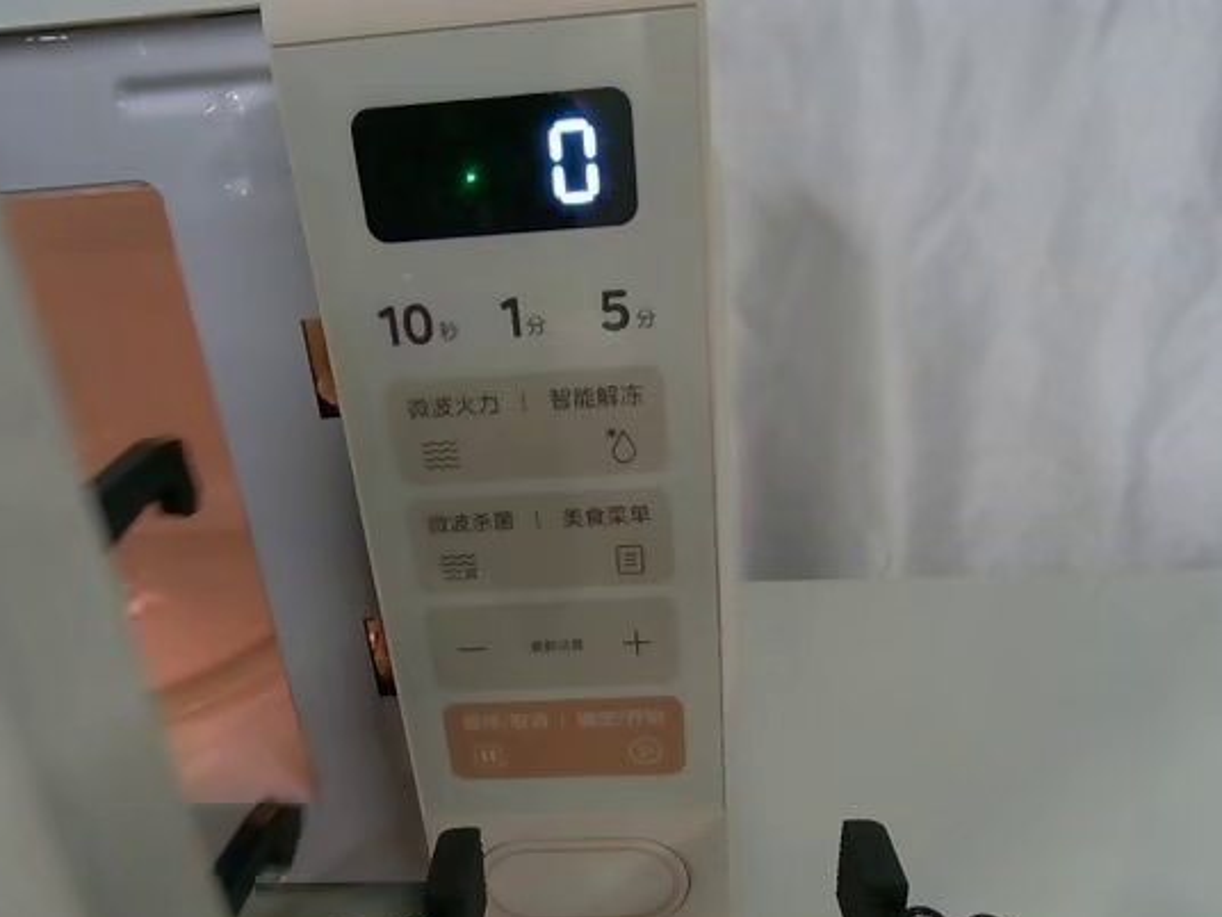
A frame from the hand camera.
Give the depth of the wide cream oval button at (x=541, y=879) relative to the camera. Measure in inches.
It's about 9.5 in away.
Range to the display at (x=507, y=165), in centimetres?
I'd estimate 16.8 cm.
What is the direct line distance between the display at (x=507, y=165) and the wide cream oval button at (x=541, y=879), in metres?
They're about 0.176 m apart.
